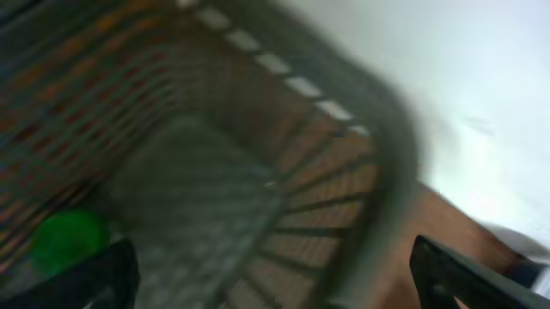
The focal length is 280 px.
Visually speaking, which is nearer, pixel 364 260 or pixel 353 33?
pixel 364 260

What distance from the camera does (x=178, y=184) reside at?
0.408 m

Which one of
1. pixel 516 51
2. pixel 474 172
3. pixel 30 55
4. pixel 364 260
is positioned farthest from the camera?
pixel 474 172

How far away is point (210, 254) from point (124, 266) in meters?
0.317

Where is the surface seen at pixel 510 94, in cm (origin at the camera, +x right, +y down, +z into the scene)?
(26.3, -6.8, 31.2)

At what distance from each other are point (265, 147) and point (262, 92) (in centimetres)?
10.3

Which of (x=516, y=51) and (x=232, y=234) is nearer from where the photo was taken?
(x=516, y=51)

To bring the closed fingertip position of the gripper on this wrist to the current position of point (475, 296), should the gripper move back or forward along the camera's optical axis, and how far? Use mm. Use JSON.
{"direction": "back", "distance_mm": 31}

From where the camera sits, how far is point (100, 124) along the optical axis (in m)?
0.313

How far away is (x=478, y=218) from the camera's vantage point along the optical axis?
50.8 cm

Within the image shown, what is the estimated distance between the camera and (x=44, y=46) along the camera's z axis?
0.688 feet

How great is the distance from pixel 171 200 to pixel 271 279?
18.0cm

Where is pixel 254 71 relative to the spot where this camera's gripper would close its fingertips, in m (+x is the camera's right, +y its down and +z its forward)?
(-0.021, -0.119, 0.188)

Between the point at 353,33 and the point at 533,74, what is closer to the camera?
the point at 533,74

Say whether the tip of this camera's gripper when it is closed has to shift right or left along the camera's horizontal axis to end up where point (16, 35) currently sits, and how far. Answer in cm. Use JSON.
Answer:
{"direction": "left", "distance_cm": 17.9}

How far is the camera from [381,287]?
45.0cm

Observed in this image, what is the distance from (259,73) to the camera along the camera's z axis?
281 millimetres

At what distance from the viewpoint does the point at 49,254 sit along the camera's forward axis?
0.281 meters

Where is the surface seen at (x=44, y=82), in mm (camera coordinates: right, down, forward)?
(-192, -60, 227)

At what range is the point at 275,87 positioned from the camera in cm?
28.5

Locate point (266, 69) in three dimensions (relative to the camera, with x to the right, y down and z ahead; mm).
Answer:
(-10, -83, 272)

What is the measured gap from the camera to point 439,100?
1.213 feet

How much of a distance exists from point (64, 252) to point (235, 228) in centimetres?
19.8

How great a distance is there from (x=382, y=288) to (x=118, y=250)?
0.464m

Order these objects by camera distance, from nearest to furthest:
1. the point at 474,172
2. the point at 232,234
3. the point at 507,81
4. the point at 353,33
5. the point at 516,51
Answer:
the point at 516,51
the point at 507,81
the point at 353,33
the point at 232,234
the point at 474,172

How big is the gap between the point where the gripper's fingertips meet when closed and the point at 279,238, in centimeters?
31.8

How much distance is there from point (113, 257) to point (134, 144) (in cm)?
34.9
